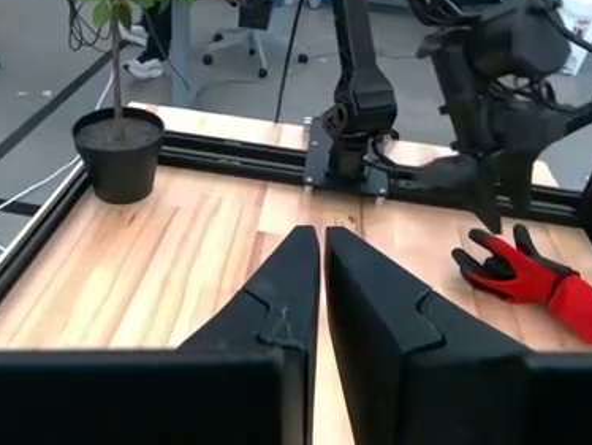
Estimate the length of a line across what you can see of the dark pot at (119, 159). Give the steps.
Real span ≈ 9.5 cm
Edges: (81, 155), (157, 155)
Apparent span = 157 - 81 = 76 px
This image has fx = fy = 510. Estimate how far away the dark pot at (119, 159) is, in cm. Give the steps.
Depth = focal length * real span / apparent span = 510 * 9.5 / 76 = 63.8 cm
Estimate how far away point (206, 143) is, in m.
0.827
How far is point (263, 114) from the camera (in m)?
2.765
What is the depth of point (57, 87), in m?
2.778
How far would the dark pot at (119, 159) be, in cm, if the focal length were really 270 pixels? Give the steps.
Depth = focal length * real span / apparent span = 270 * 9.5 / 76 = 33.8 cm
